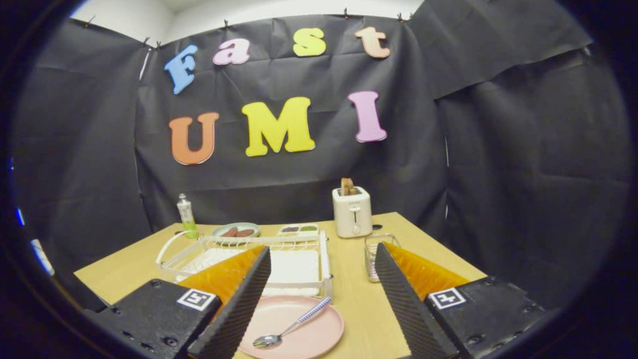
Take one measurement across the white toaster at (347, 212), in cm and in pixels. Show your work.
Actual size ≈ 12.2 cm
Opposite edges: (333, 214), (371, 210)
Apparent size = sqrt((371 - 333)^2 + (214 - 210)^2) = 38 px
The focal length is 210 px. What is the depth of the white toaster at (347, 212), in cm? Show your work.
Depth = focal length * actual size / apparent size = 210 * 12.2 / 38 = 67.4 cm
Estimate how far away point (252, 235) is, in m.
0.695
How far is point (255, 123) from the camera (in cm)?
96.5
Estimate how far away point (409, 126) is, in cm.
100.6
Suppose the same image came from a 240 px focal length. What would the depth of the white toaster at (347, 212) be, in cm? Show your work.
Depth = focal length * actual size / apparent size = 240 * 12.2 / 38 = 77.1 cm
